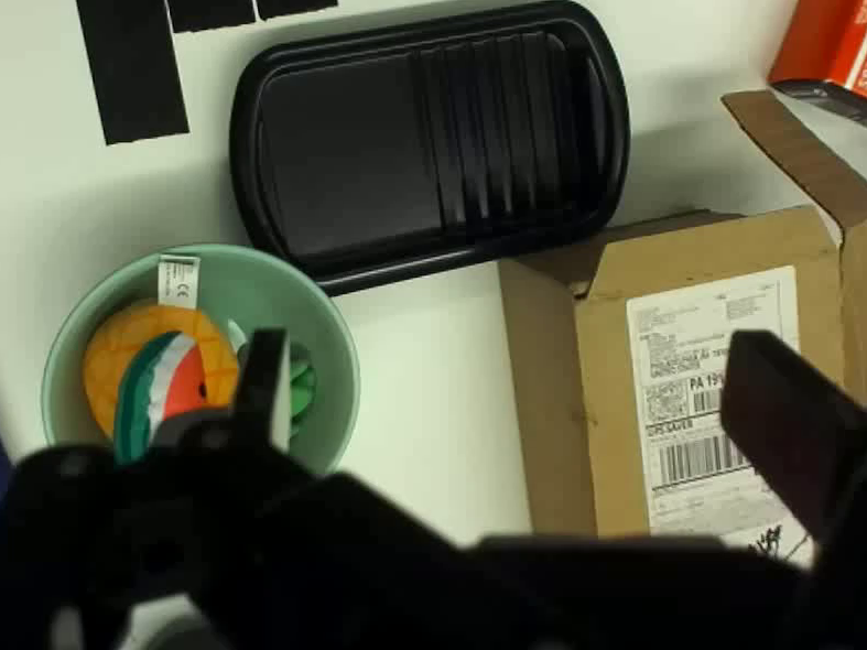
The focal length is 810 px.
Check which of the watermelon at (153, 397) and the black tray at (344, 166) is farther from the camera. That's the black tray.
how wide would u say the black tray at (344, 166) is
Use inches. Roughly 6.0 in.
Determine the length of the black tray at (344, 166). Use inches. My estimate is 10.1 in.
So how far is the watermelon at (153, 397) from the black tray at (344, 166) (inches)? Best guess: 7.7 in.
